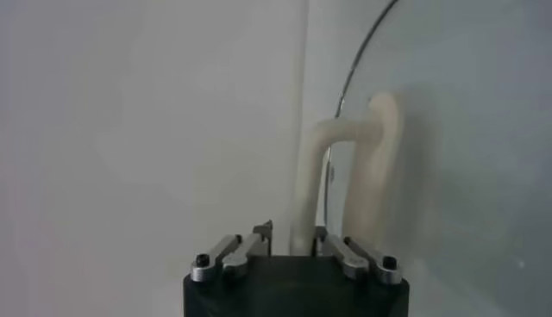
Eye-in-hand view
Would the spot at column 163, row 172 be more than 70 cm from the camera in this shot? no
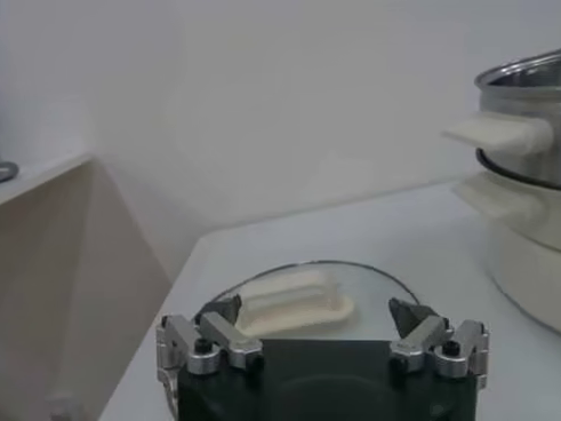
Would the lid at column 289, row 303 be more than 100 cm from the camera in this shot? no
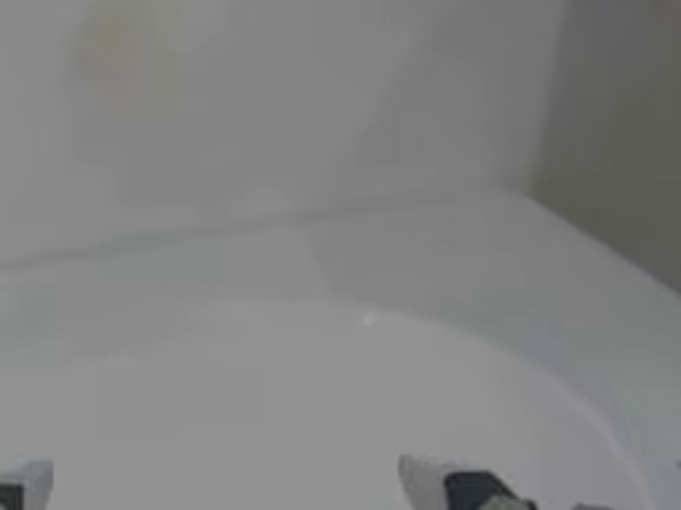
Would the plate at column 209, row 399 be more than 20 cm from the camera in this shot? yes
